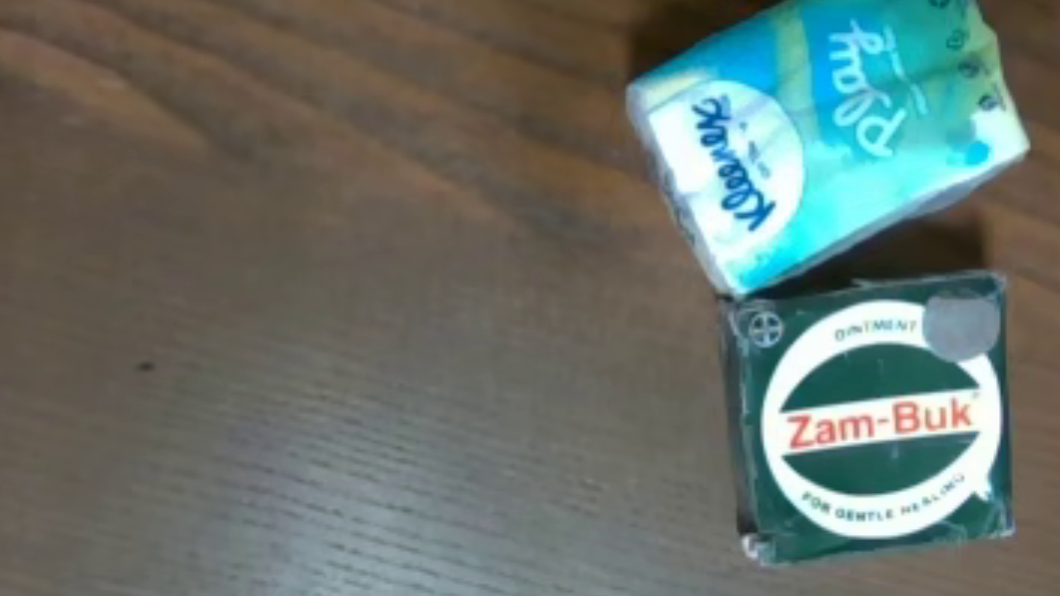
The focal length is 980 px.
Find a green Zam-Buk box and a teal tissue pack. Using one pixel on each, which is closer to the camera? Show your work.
Green Zam-Buk box: pixel (866, 396), depth ≈ 22.3 cm
Teal tissue pack: pixel (827, 124), depth ≈ 20.2 cm
Comparison: 20.2 < 22.3
Closer to the camera: teal tissue pack
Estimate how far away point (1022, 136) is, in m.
0.208
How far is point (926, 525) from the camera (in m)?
0.229
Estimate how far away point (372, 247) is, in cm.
23.5
